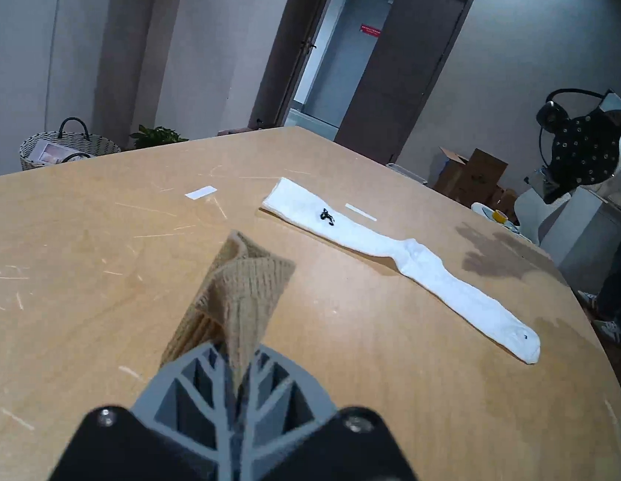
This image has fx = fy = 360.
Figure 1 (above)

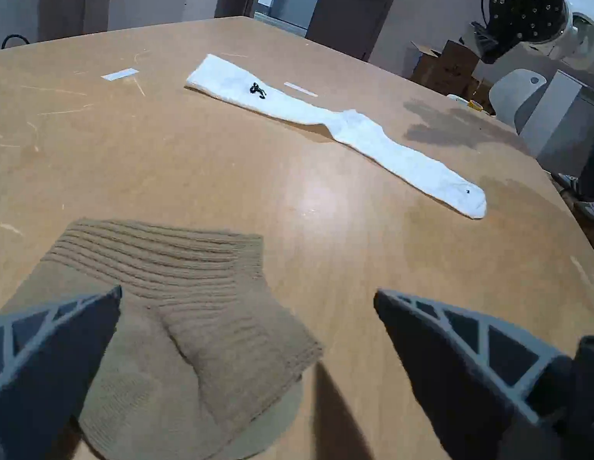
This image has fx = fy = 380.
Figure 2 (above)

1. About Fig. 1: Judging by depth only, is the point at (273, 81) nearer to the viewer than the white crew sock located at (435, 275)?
No.
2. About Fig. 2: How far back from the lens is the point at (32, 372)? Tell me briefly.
Maybe 0.07 meters.
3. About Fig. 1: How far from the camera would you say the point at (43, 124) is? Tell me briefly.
Approximately 1.38 meters.
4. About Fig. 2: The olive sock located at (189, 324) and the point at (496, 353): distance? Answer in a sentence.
That's roughly 0.09 meters.
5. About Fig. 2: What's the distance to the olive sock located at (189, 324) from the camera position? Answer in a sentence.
The camera is 0.13 meters from the olive sock located at (189, 324).
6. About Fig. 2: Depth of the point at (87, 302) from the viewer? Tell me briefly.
Approximately 0.09 meters.
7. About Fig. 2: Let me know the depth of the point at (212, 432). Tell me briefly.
Looks like 0.12 meters.
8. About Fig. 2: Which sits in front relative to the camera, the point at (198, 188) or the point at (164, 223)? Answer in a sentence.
Pretty sure it's the point at (164, 223).
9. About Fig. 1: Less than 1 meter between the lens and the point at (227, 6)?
No.
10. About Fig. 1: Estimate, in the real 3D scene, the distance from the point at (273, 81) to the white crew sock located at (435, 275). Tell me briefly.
Around 4.14 meters.
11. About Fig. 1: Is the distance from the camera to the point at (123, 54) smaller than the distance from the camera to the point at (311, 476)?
No.
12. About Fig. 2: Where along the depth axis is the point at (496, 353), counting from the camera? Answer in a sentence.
The point at (496, 353) sits about 0.08 meters away.
